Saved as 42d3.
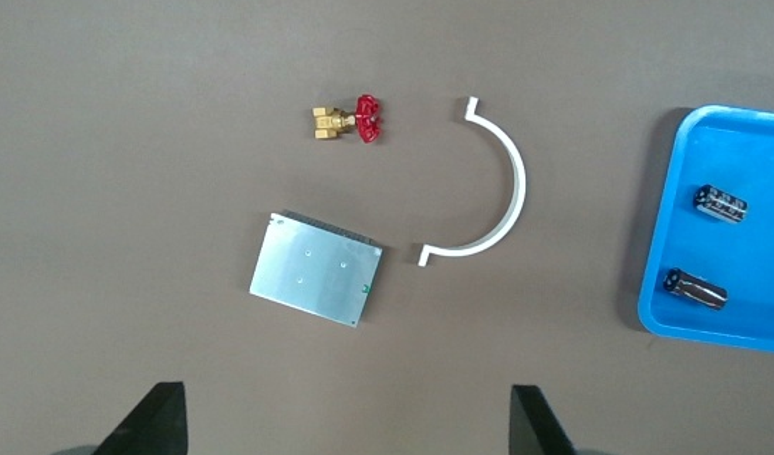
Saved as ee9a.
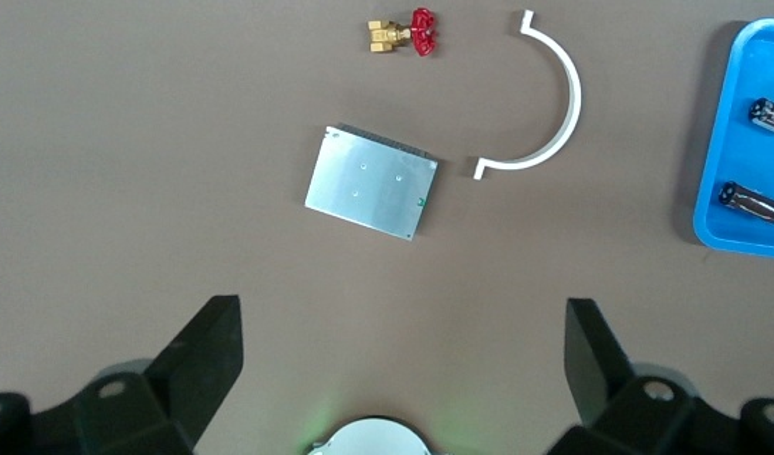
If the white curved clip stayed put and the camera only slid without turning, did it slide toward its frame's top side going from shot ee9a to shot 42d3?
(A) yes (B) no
(A)

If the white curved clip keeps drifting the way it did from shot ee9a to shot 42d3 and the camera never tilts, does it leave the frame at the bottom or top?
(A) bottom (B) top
(A)

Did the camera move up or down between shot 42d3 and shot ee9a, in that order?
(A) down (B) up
(A)

